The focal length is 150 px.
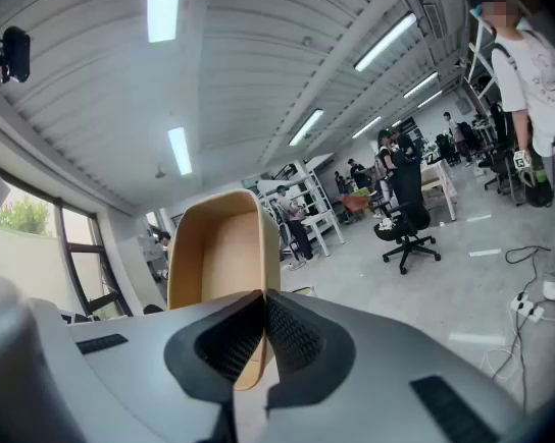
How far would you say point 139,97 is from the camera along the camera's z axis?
986 mm

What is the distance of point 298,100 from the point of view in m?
2.36

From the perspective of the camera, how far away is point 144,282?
75.36 inches

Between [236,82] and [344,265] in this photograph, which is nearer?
[236,82]

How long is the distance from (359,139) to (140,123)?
597.9 centimetres

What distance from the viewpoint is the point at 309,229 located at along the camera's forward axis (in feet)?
16.59

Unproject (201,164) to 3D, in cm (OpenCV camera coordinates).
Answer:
(-164.5, -124.5, 299.0)

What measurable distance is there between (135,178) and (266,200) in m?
2.88

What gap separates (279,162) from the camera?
4.56m

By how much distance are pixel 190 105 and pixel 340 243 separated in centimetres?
347.7

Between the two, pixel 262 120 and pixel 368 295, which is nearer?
pixel 368 295

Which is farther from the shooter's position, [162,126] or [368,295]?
[162,126]

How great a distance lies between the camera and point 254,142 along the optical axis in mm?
3202

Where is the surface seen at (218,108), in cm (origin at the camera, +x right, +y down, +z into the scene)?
(-83.1, -165.0, 182.5)

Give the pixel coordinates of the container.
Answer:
[224, 257]

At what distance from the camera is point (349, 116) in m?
3.60

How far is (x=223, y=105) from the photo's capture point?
1.82 m

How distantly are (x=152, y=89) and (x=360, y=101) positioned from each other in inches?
168.70
